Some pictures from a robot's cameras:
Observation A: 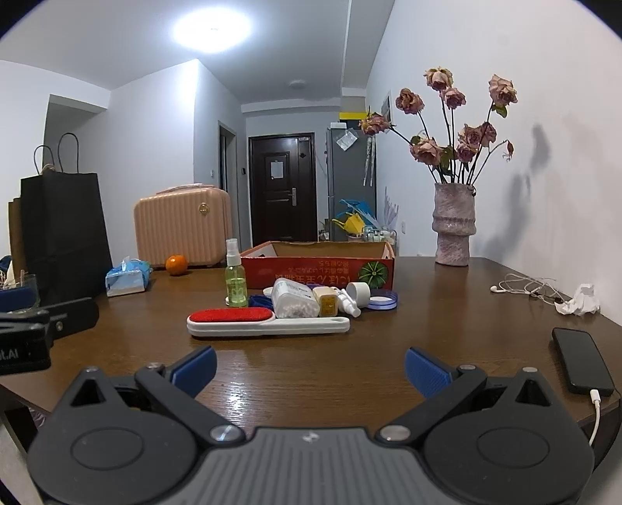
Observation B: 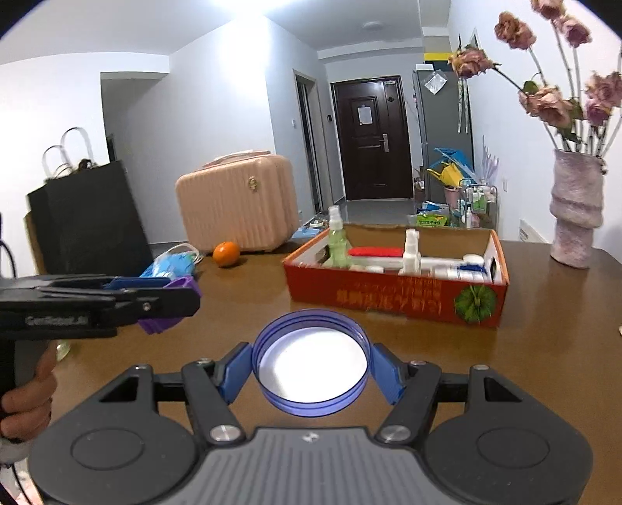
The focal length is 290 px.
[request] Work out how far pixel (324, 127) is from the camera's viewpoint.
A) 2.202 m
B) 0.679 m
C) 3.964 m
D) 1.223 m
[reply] C) 3.964 m
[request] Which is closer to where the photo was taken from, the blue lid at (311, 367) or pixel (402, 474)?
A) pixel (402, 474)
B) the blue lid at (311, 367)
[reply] A) pixel (402, 474)
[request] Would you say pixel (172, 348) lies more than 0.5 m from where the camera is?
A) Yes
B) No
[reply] B) No
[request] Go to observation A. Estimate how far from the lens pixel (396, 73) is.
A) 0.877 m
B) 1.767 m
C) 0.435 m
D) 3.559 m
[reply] B) 1.767 m
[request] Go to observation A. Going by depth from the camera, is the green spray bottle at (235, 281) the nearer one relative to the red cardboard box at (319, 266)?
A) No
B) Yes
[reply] B) Yes
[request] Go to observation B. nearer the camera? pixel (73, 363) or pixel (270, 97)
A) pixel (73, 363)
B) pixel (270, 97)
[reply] A) pixel (73, 363)
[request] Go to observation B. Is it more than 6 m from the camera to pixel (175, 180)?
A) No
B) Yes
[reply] A) No
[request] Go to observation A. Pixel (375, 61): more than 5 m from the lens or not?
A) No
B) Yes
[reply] A) No
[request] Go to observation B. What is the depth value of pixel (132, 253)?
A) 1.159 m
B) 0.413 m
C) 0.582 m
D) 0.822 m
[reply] C) 0.582 m
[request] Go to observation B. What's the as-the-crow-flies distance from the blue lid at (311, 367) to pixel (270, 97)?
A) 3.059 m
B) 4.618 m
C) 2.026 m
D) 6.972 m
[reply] A) 3.059 m
